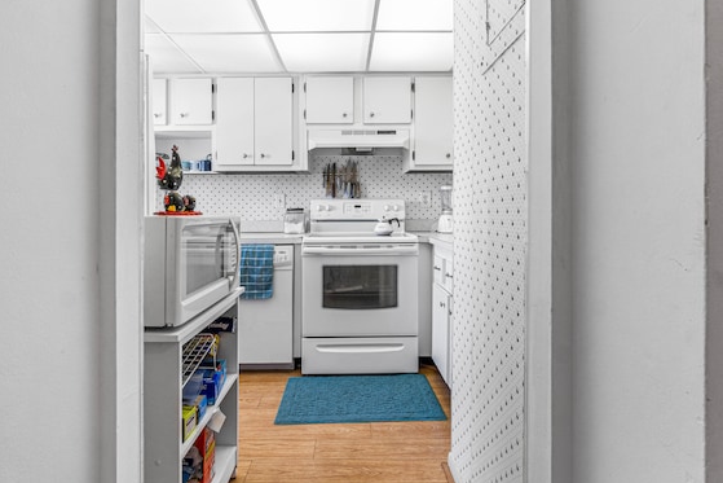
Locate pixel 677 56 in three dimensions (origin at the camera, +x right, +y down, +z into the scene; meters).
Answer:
(0.35, -0.20, 0.54)

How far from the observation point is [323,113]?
12.2ft

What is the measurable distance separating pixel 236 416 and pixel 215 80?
8.74 ft

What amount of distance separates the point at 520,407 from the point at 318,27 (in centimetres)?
245

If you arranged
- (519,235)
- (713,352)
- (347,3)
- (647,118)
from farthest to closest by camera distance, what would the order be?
1. (347,3)
2. (519,235)
3. (647,118)
4. (713,352)

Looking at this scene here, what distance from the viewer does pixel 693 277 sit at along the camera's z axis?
0.52m

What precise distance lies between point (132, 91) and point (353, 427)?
6.49 ft

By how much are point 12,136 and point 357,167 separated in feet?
11.3

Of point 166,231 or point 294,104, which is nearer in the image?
point 166,231

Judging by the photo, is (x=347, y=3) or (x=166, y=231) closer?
(x=166, y=231)

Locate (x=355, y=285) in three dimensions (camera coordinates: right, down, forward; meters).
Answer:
(-0.04, 0.29, 3.26)

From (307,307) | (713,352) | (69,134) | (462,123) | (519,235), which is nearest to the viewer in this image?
(713,352)

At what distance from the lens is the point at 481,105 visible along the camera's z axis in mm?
1512

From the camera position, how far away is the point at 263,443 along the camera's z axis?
2.27 meters

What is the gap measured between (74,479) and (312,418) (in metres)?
1.85

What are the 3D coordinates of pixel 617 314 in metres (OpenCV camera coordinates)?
(0.35, 0.10, 0.68)

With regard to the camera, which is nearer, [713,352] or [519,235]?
[713,352]

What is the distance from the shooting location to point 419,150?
3.74m

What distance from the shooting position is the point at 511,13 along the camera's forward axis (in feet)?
3.99

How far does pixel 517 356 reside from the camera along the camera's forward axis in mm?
1173

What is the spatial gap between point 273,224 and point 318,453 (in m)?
2.20

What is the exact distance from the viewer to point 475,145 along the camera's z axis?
1.61m

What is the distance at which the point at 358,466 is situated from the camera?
2.04 meters
